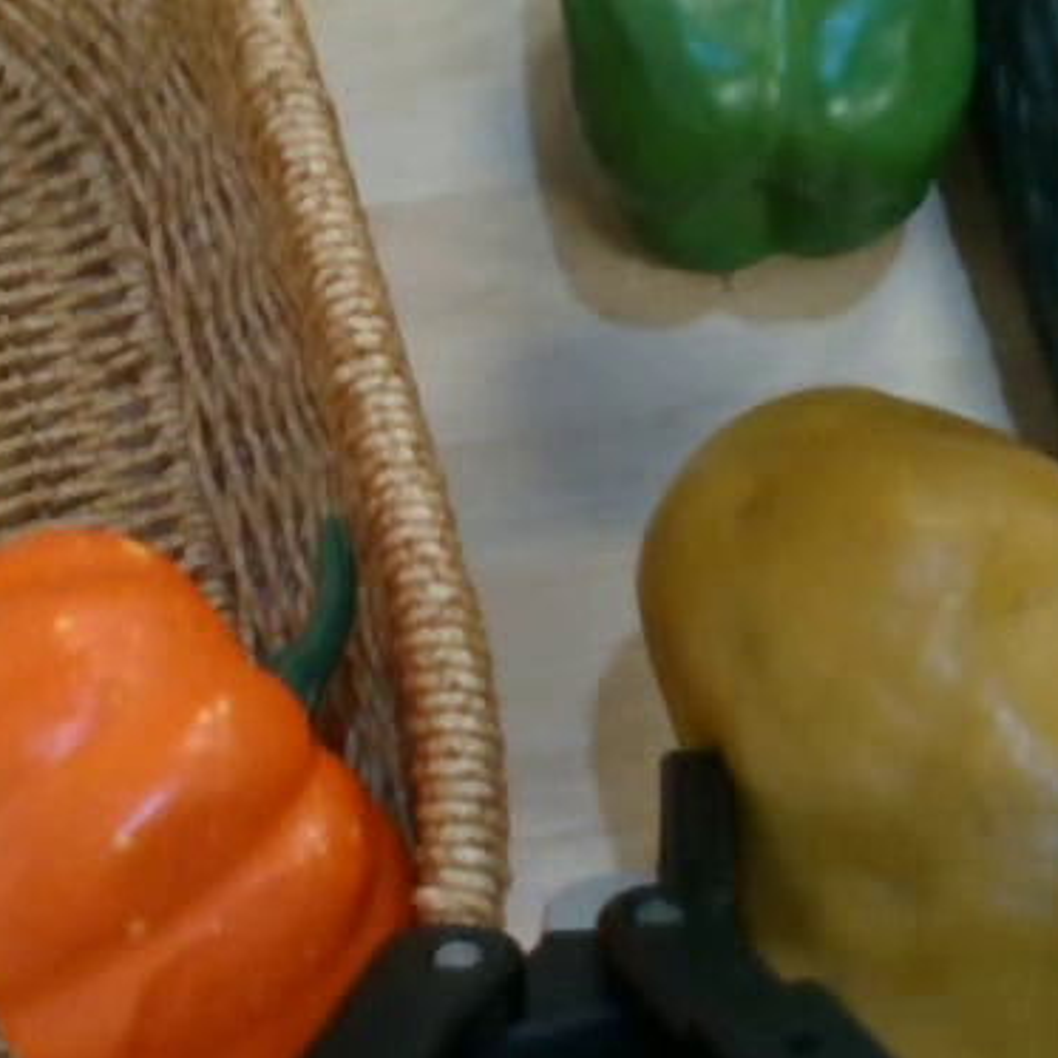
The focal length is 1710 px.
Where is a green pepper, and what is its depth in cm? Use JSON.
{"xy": [764, 41], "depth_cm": 26.3}
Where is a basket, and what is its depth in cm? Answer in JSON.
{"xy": [404, 511], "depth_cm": 22.0}
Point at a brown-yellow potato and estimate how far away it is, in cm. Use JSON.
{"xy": [928, 730], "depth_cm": 16.7}
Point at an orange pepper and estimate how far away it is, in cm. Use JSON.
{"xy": [109, 815], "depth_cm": 20.1}
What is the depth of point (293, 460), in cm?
28.5
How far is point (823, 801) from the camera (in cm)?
16.9
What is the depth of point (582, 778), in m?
0.284
